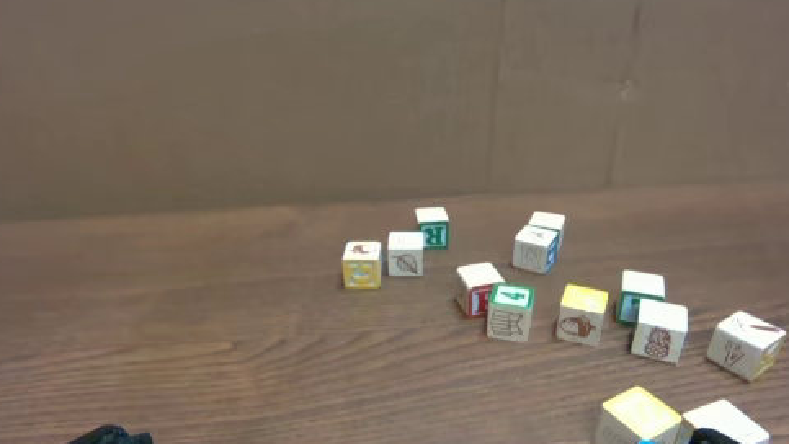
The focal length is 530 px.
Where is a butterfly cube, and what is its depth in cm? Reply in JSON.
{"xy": [744, 350], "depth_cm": 34.0}
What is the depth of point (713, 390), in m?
0.338
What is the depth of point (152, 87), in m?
0.570
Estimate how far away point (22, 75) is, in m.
0.562
